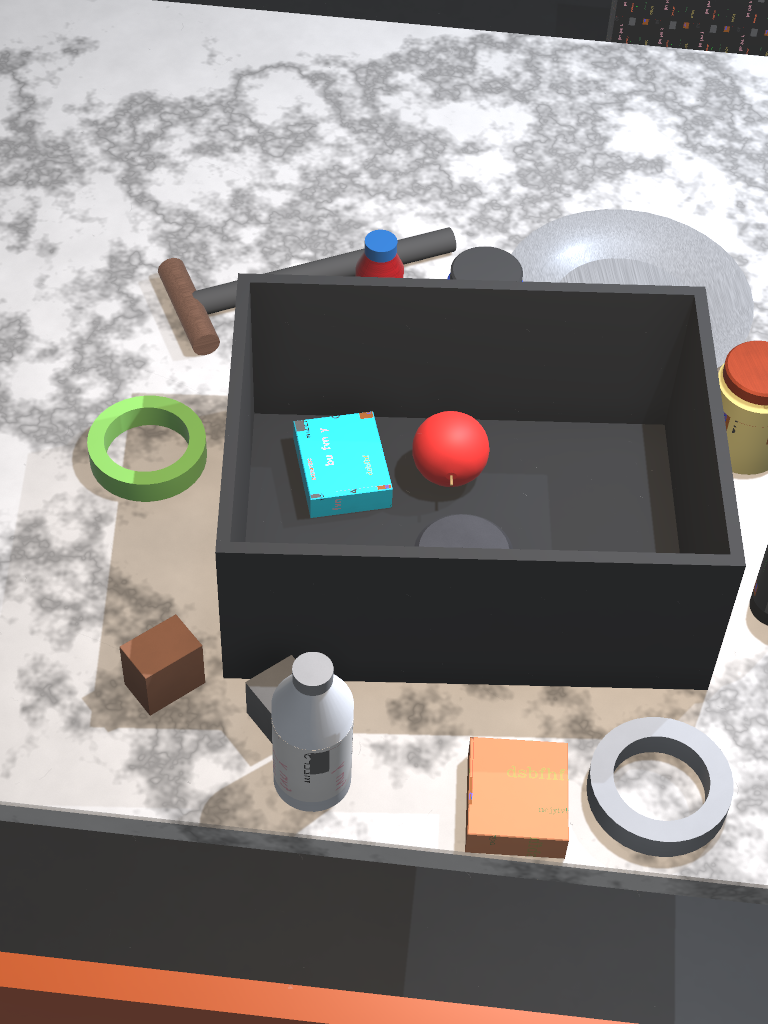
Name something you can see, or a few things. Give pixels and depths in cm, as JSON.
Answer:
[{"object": "box", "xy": [342, 464], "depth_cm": 161.6}]

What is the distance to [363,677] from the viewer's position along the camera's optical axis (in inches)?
59.22

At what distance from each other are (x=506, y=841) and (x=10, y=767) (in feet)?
1.295

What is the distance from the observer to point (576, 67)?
2025 millimetres

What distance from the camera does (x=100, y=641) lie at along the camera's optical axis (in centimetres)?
152.6

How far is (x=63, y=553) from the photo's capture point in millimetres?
1582

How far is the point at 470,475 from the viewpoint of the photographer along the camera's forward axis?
1.606 meters

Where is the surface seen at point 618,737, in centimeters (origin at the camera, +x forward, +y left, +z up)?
(145.5, -18.6, -17.9)

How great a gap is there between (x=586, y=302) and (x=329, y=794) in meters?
0.478

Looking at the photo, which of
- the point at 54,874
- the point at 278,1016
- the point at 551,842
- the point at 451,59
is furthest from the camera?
the point at 54,874

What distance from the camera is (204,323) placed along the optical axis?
5.655 ft

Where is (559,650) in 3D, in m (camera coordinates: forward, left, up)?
(1.472, -0.141, -0.111)

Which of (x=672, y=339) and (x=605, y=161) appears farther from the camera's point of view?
(x=605, y=161)

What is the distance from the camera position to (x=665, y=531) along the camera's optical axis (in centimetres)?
161.5

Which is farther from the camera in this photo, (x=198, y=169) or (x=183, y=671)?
(x=198, y=169)

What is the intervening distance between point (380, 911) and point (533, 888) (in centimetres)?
19.5

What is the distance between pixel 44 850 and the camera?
230.5 centimetres

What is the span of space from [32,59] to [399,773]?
0.975 m
